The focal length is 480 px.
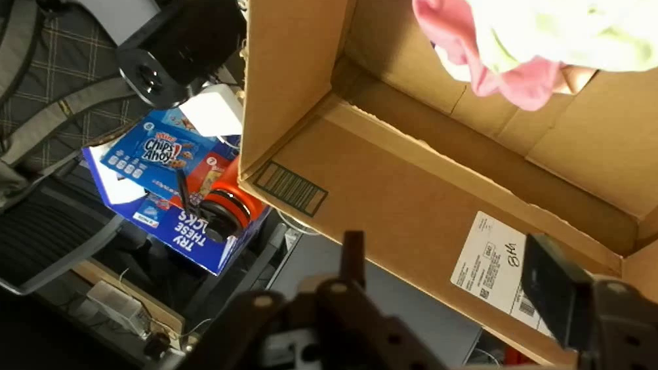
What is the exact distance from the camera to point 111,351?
95.29 inches

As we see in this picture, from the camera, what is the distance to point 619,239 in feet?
1.937

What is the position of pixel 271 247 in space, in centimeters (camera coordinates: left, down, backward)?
(33.5, 36.8, -283.9)

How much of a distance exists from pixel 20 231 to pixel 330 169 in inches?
70.41

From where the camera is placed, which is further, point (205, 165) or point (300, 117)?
point (205, 165)

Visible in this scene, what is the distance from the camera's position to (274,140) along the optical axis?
21.27 inches

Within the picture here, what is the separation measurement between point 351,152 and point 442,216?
0.425 ft

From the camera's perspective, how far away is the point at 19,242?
1.855 m

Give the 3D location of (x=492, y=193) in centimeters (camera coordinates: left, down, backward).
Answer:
(-19.8, 1.0, -57.3)

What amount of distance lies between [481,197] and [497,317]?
0.475ft

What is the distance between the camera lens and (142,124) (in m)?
0.784

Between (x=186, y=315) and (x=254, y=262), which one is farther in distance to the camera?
(x=254, y=262)

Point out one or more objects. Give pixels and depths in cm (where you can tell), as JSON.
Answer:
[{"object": "pink garment", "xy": [445, 17], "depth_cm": 42.0}, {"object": "bright yellow-green garment", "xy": [565, 13]}]

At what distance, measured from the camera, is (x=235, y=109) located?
27.15 inches

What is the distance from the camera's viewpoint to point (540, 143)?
23.92 inches

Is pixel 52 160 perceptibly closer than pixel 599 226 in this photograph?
No

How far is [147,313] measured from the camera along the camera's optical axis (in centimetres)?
224.9

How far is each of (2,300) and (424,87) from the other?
2501 millimetres
